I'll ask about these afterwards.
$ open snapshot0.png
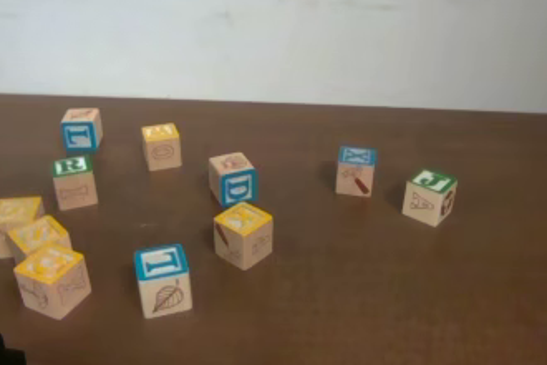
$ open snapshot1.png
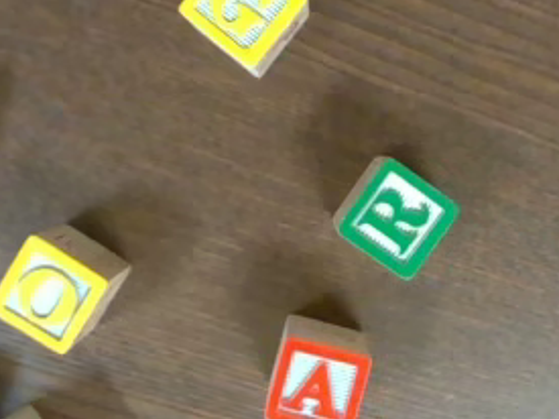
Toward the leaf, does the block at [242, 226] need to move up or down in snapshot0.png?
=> down
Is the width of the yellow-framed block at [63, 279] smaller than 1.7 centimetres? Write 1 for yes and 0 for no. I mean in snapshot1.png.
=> 0
